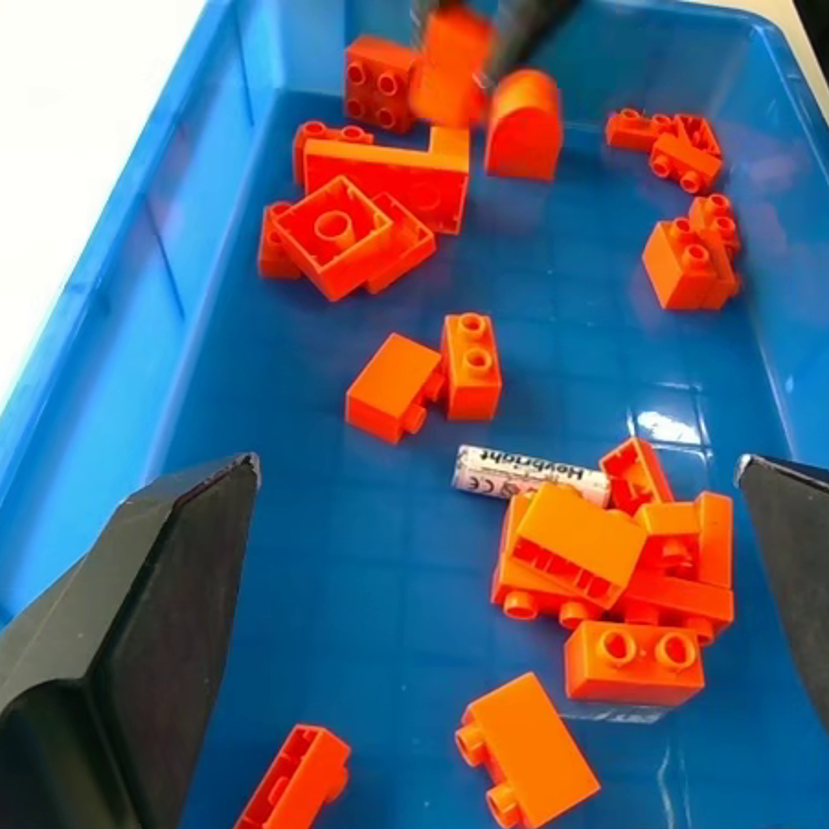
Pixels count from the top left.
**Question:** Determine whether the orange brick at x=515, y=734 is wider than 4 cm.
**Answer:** No

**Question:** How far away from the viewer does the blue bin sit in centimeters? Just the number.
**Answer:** 22.3

